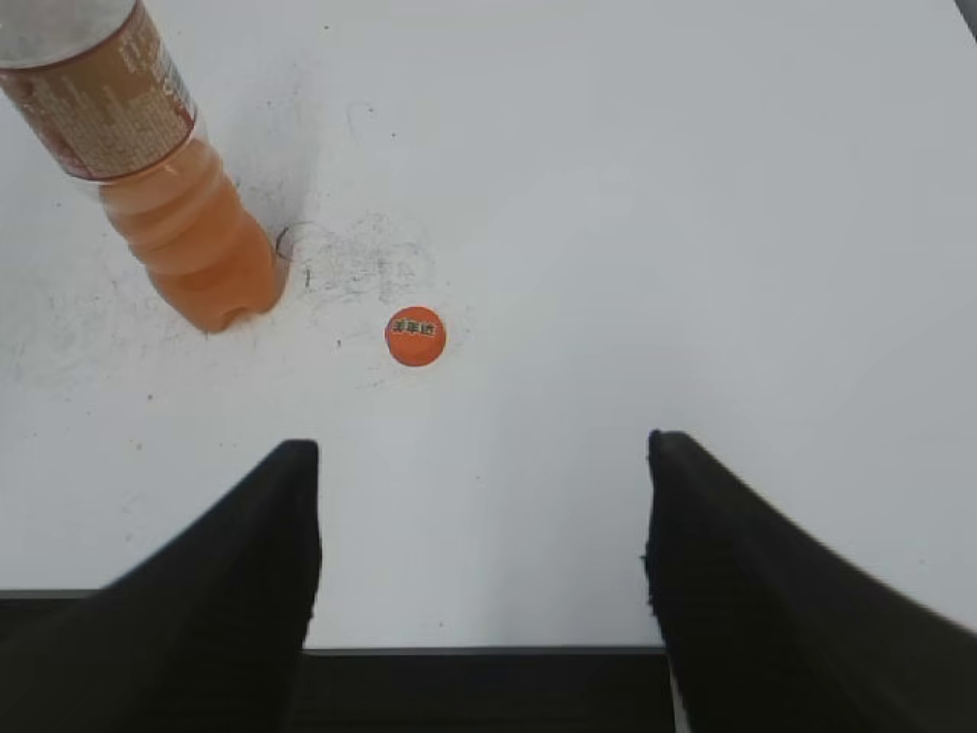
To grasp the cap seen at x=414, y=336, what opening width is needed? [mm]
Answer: 30 mm.
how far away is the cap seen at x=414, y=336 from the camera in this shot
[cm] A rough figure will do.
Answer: 36 cm.
